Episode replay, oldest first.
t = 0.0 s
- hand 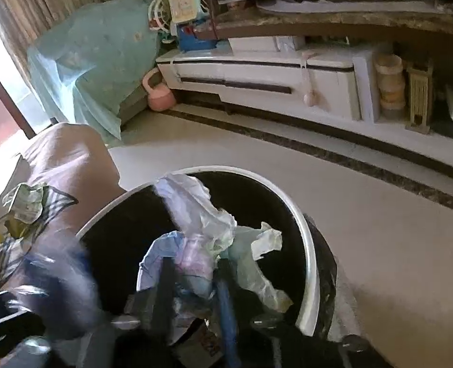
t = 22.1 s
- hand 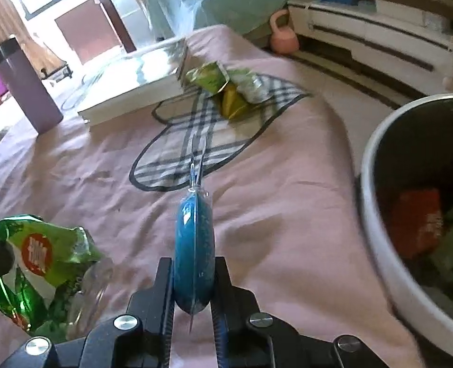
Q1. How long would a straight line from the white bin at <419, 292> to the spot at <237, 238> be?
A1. Around 11.5 cm.

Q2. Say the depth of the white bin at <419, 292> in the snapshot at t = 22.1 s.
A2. Around 10.0 cm.

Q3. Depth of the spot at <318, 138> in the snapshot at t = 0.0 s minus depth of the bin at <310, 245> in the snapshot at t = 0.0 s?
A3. Around 89.4 cm.

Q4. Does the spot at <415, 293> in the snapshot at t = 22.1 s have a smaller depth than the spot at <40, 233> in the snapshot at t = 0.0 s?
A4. Yes.

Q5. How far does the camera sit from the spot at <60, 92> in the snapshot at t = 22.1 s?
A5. Around 62.3 cm.

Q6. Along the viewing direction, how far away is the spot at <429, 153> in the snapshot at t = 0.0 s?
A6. Around 71.4 cm.

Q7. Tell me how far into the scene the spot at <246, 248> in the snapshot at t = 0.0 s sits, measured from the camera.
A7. Around 13.2 cm.

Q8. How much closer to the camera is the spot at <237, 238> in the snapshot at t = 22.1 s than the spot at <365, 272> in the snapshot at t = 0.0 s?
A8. 43.3 cm.

